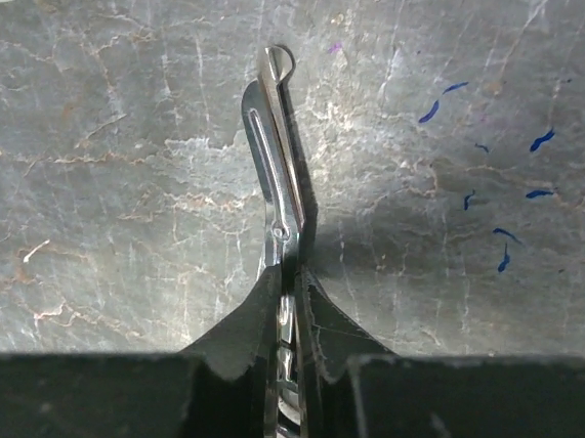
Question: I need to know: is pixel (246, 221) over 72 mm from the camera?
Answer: Yep.

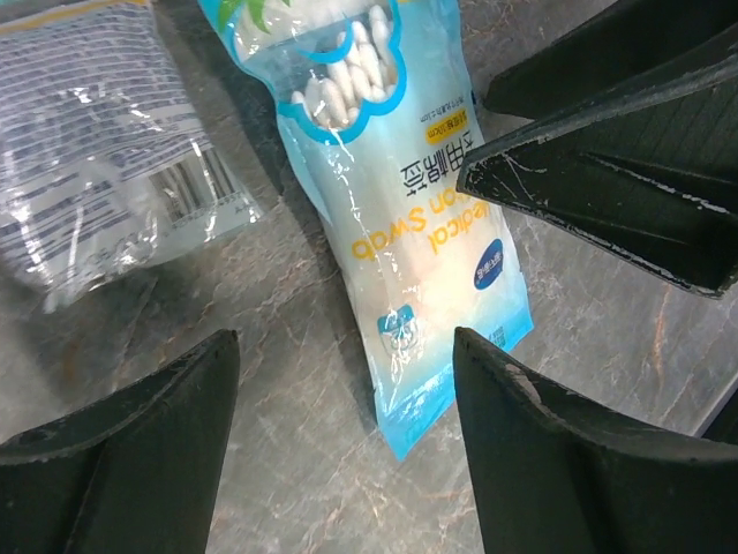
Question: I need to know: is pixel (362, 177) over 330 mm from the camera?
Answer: Nope.

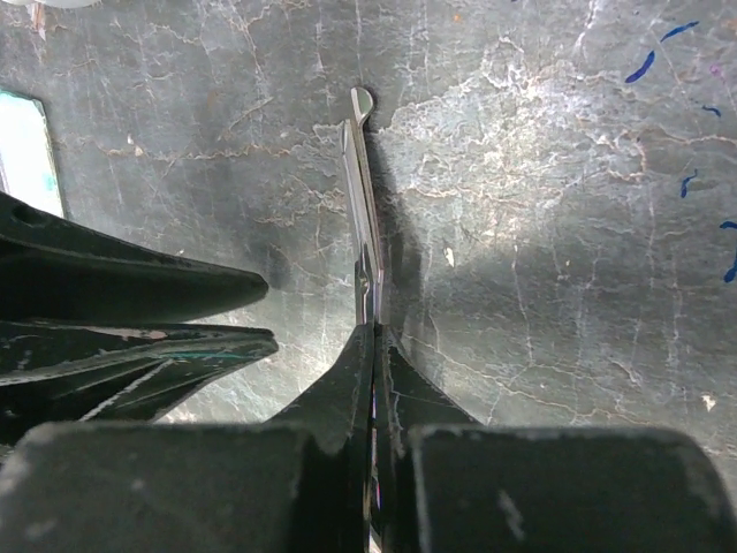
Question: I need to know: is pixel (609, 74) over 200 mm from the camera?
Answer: Nope.

